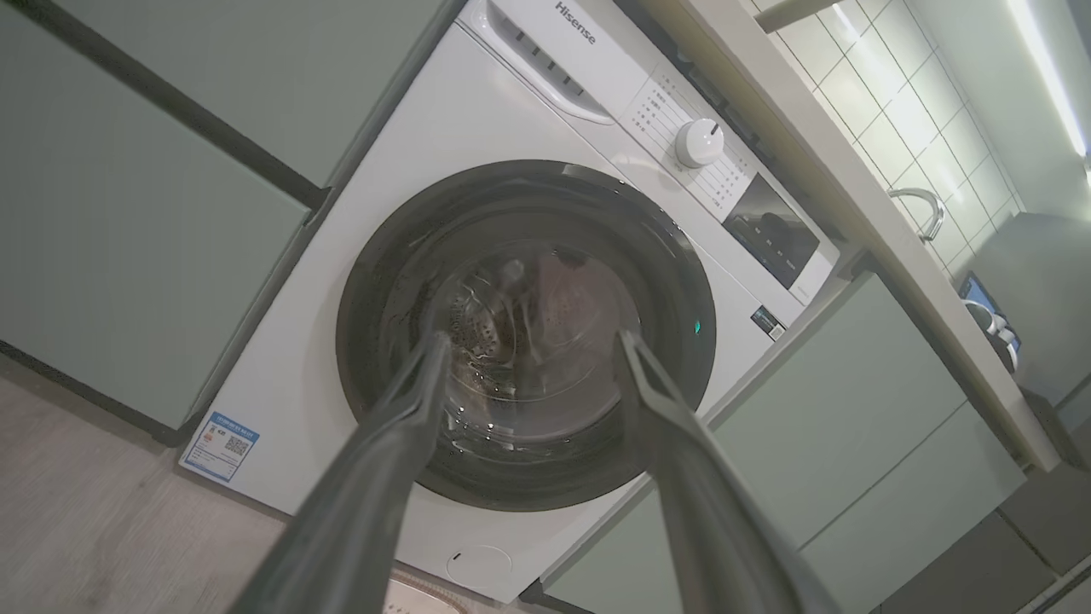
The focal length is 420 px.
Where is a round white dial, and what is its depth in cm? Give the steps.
Location: (700, 142)
Edge pixels: (673, 143), (724, 143)
Apparent size = 724 − 673 = 51 px
Real size ≈ 6.3 cm
Depth = focal length × real size / apparent size = 420 × 6.3 / 51 = 51.9 cm
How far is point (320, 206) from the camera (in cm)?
48.2
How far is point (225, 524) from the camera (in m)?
0.587
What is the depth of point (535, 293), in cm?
56.4
